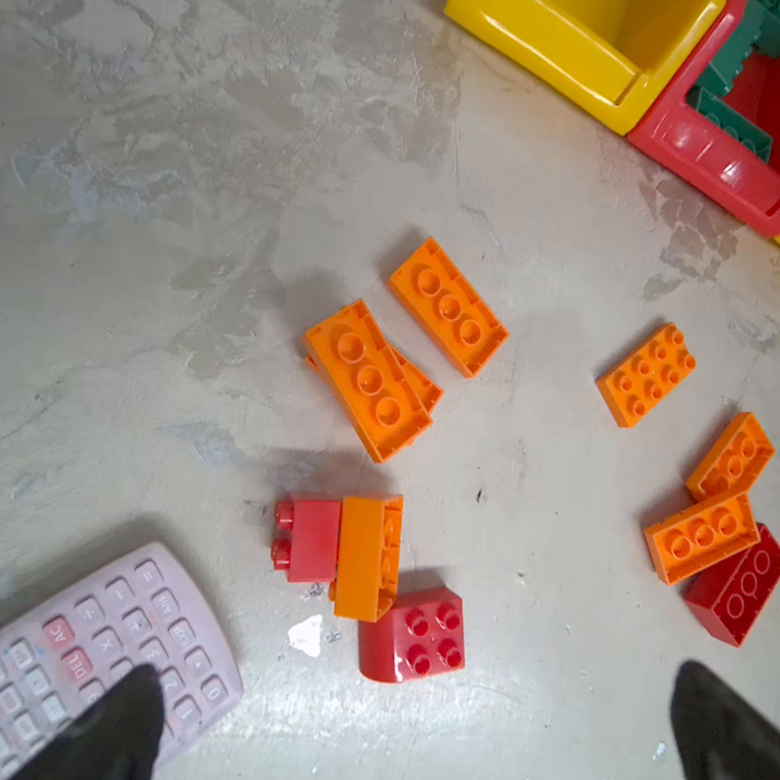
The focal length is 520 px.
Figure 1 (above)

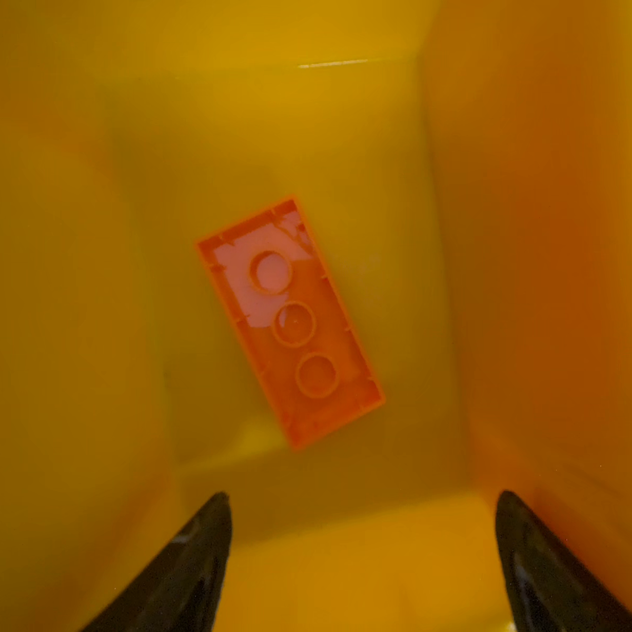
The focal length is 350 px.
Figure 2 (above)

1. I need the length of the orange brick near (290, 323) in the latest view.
7.1 cm.
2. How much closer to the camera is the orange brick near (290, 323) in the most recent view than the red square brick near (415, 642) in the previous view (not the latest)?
12.5 cm.
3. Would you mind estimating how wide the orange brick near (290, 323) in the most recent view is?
3.4 cm.
